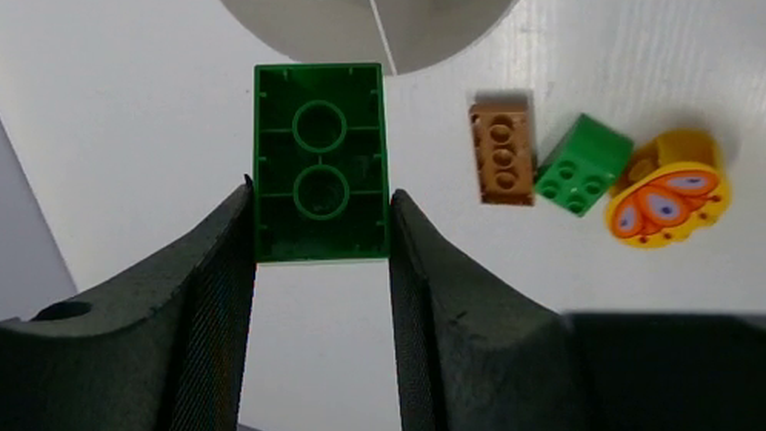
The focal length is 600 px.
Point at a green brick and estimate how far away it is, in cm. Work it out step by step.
Pixel: (319, 159)
Opposite edges: (318, 63), (322, 260)
Apparent size = √((322 − 318)² + (260 − 63)²) = 197 px
Actual size ≈ 4.8 cm
Distance = focal length × actual size ÷ apparent size = 600 × 4.8 ÷ 197 = 14.6 cm
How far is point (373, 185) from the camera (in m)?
0.148
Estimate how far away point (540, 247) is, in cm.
38.0
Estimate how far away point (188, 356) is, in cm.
8.3
